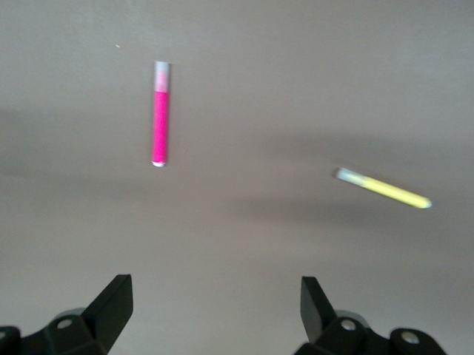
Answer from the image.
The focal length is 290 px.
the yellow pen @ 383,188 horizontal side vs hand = right
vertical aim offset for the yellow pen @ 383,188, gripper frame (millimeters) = up: 20
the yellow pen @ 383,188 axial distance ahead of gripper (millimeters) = 224
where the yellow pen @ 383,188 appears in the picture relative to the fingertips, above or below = above
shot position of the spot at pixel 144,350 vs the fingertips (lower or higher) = lower
